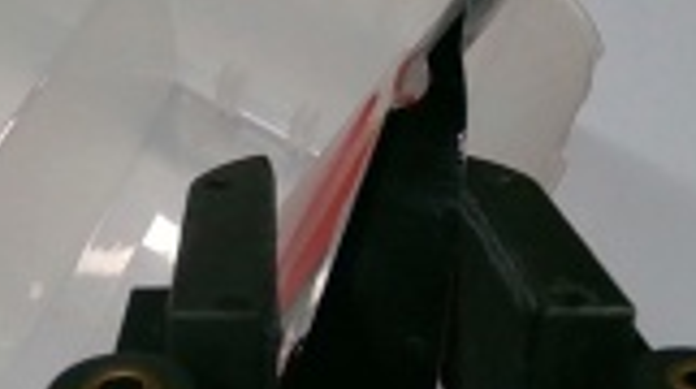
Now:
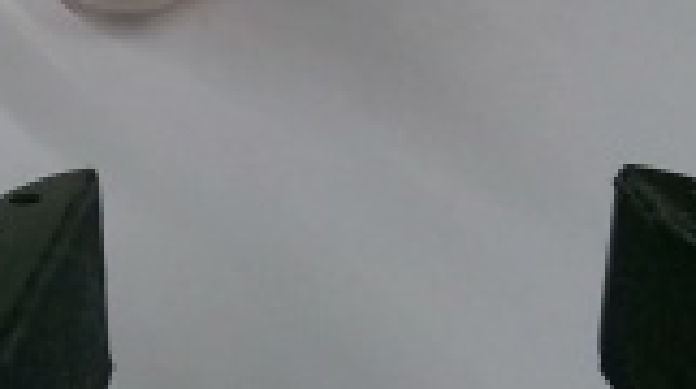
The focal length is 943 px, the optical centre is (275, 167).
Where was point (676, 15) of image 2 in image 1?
out of view
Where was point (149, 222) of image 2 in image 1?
out of view
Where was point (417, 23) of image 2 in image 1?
out of view
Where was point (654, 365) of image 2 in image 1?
on the gripper
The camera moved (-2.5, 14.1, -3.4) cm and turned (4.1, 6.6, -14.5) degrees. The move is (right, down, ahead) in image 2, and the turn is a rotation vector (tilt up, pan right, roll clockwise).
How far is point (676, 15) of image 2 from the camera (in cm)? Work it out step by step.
Match in image 1: out of view, so can't triangulate
Estimated depth: about 30.6 cm
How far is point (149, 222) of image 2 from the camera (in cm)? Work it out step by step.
Match in image 1: out of view, so can't triangulate
Estimated depth: about 20.9 cm
